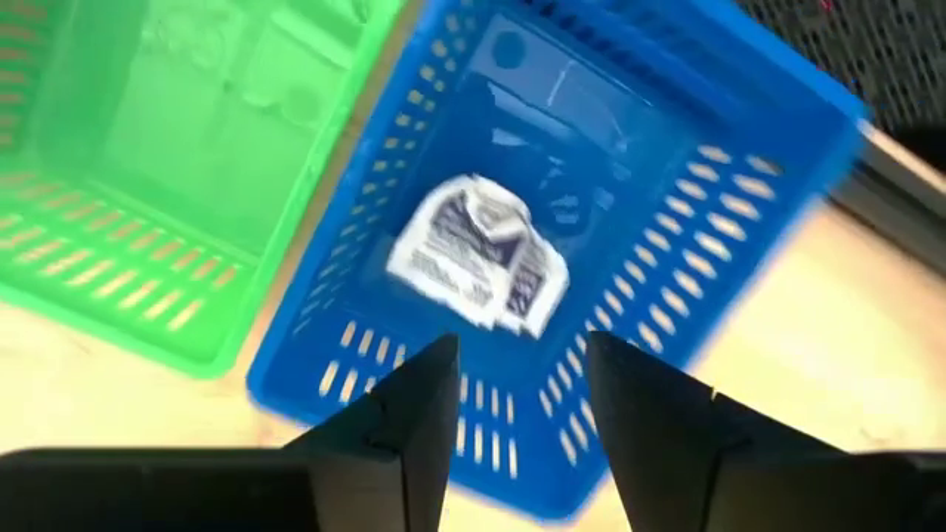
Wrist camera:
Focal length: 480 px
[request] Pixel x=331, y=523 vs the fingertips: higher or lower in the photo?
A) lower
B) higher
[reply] A) lower
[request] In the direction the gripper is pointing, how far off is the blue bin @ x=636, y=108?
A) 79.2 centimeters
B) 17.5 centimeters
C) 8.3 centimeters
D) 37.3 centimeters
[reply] C) 8.3 centimeters
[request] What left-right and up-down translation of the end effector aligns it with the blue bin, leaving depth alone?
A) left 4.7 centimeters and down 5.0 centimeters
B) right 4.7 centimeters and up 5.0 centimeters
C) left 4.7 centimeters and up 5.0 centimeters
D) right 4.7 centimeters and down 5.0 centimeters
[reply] B) right 4.7 centimeters and up 5.0 centimeters
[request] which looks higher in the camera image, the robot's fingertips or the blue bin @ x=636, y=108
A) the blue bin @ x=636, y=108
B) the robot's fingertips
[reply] A) the blue bin @ x=636, y=108
